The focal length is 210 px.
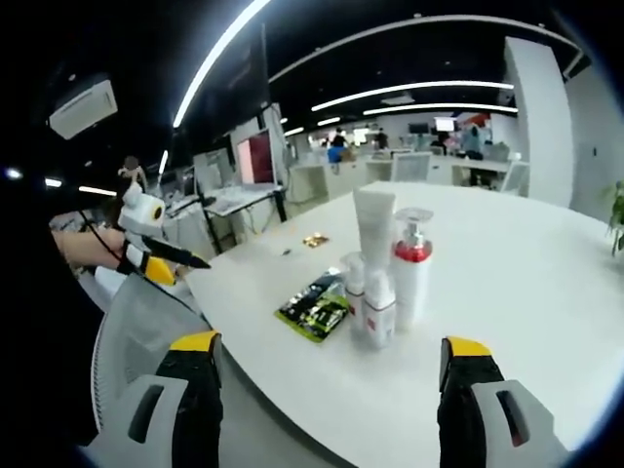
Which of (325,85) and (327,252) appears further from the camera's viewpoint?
(325,85)

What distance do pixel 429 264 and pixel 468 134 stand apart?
464.4 cm

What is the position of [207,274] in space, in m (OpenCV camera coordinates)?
(-0.329, 0.093, 0.504)

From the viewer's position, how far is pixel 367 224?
9.28 inches

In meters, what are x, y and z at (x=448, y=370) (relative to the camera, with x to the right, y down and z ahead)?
(0.052, 0.054, 0.062)

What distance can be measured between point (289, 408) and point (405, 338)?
0.572ft

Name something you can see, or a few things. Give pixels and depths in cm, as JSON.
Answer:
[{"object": "red collar", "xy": [413, 252], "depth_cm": 20.4}, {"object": "tall white squeeze tube", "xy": [374, 232], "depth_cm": 23.1}]

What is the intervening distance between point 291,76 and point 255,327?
442.9 centimetres

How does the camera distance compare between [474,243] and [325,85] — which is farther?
[325,85]

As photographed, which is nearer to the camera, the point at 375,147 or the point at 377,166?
the point at 377,166

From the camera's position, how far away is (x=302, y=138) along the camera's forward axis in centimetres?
499.5

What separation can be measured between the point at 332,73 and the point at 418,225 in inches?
176.09

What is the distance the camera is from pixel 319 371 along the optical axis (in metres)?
0.220

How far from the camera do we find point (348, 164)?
2.730m

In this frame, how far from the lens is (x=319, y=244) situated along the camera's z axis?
1.813ft

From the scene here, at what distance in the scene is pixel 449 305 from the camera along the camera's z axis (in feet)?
0.887

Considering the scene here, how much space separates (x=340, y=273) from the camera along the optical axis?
1.328 ft

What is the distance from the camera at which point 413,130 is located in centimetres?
421.8
